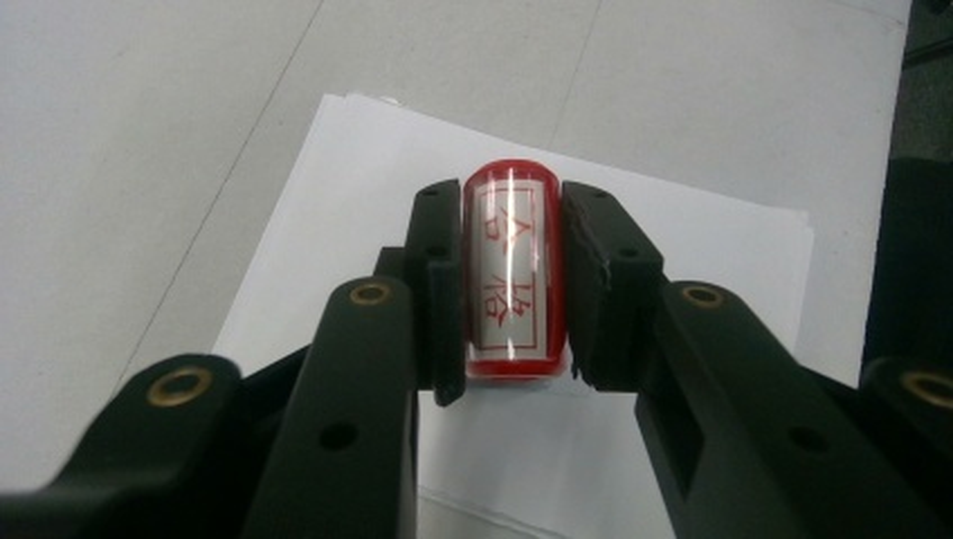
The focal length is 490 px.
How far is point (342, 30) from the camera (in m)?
0.167
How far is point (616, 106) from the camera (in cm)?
16.4
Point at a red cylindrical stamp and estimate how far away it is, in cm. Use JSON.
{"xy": [511, 192], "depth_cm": 10.6}
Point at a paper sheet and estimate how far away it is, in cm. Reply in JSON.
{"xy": [533, 459], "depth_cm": 13.1}
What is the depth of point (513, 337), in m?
0.100
